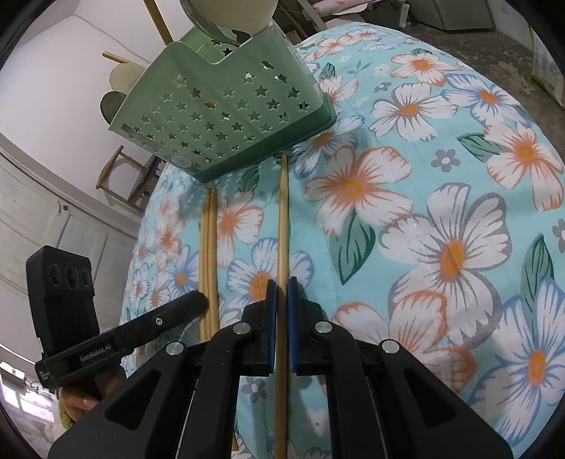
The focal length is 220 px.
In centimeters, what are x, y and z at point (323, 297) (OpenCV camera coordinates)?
(2.3, 3.3, 10.8)

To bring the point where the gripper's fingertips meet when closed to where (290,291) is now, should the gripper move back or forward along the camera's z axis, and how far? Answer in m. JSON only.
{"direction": "back", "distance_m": 0.021}

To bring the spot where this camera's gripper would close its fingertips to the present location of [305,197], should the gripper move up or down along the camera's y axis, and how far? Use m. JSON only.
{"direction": "up", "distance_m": 0.061}

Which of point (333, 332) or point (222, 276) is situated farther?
point (222, 276)

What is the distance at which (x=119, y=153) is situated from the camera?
1264 mm

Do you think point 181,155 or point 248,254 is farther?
point 181,155

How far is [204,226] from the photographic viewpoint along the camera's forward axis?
196 millimetres

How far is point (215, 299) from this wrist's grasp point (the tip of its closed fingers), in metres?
0.055

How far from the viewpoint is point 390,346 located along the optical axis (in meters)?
0.066

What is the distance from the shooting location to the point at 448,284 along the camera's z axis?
0.235ft

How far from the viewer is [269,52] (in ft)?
0.356

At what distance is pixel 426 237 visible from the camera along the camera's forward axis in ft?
0.282

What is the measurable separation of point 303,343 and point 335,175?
0.104m

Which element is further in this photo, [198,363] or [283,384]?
[283,384]

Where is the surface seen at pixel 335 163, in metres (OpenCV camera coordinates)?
(0.038, -0.048, 0.139)

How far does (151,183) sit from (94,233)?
0.739 meters

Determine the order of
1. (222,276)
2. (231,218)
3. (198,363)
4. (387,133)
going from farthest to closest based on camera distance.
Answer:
1. (231,218)
2. (222,276)
3. (387,133)
4. (198,363)

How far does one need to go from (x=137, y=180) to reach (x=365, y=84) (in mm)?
1629

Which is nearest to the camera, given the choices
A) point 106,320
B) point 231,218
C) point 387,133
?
point 387,133

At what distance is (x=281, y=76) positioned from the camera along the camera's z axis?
0.420 ft

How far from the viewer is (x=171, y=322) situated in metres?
0.134

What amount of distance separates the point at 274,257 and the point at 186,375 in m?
0.091

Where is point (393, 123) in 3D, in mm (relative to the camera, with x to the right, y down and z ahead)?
(78, -76, 120)

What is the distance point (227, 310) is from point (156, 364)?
86 mm

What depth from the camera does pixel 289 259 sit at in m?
0.131

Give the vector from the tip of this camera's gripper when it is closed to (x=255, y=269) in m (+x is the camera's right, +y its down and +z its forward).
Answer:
(-0.017, -0.013, 0.014)

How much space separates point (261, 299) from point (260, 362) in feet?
0.206
